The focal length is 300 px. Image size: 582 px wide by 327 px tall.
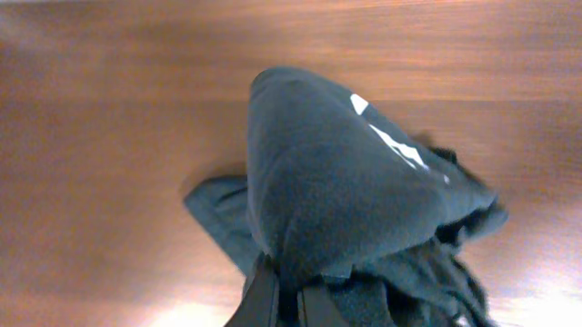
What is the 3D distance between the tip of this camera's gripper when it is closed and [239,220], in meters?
0.268

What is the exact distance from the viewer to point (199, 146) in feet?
1.267

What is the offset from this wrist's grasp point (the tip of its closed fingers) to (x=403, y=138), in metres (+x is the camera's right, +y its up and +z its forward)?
(0.131, 0.064, 0.250)

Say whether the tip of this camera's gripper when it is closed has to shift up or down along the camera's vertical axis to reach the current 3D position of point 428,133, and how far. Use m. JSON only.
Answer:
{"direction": "up", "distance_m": 0.070}

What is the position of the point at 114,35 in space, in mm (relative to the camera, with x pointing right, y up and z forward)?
(-247, 178, 405)

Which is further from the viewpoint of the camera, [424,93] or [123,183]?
[123,183]

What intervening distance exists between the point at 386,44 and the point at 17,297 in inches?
23.57

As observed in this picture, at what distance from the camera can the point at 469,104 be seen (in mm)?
354

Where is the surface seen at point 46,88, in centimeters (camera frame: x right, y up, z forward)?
(-34.6, 10.7, 41.2)

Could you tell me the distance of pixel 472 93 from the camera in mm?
354

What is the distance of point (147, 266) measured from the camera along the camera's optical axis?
38.7 cm

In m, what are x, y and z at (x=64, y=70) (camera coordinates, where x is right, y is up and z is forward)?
(-0.321, 0.132, 0.411)

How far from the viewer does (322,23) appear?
377 mm

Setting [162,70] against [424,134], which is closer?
[424,134]

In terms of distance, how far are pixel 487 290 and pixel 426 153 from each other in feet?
0.581

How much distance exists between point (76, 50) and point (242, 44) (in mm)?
238

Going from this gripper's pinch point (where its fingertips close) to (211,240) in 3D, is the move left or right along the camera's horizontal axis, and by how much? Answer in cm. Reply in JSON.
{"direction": "left", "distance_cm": 10.3}

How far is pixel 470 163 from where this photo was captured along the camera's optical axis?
35.2 centimetres

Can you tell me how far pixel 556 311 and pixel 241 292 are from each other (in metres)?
0.370

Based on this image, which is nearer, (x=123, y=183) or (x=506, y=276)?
(x=506, y=276)

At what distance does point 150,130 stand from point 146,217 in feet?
0.382

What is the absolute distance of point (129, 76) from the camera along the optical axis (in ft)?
1.313

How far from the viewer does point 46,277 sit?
0.401 m

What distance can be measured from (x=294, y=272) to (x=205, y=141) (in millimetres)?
336

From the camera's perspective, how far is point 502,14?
35.4 cm
